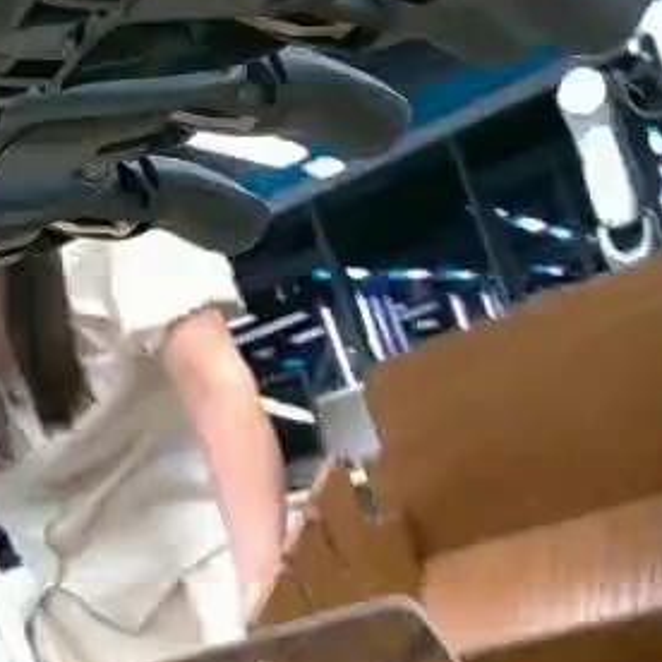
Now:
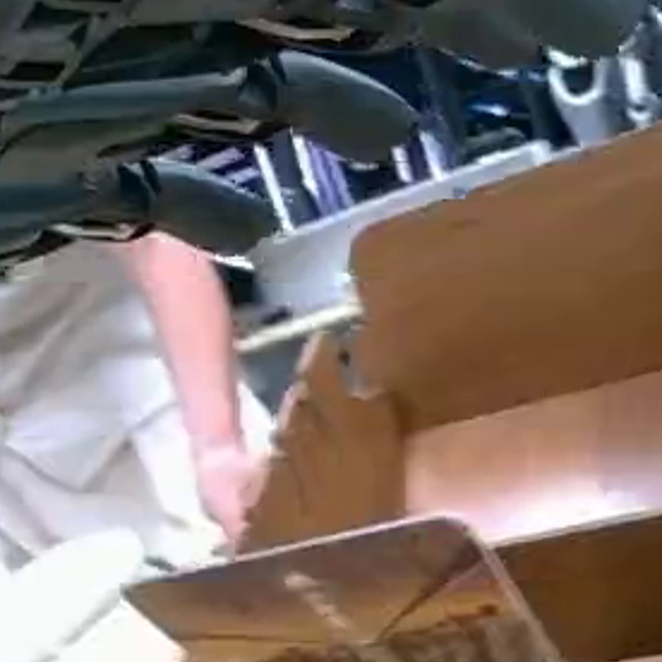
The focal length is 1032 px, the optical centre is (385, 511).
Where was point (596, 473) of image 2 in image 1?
[603, 593]
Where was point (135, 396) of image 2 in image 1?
[189, 541]
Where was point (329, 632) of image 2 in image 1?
out of view
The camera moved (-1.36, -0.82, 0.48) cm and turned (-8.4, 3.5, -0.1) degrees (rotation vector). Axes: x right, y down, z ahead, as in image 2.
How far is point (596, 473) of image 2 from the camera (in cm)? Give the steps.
In image 1: (603, 593)
Lens distortion: small
Without the rotation = (603, 593) rotated by (8.4, -3.5, 0.1) degrees = (538, 442)
Shift in x = 538 − 596 = -58 px
Pixels from centre = 538 − 385 = 153 px
Depth = (focal length × move right − pixels from centre × move ahead) / shift = (1032 × (-1.36) − 153 × 0.48) / (-58) = (-1403.52 − 73.44) / (-58) = -1476.96 / (-58) = 25.5 cm
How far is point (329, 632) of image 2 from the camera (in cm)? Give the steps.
In image 1: out of view, so can't triangulate
Depth ≈ 14.8 cm
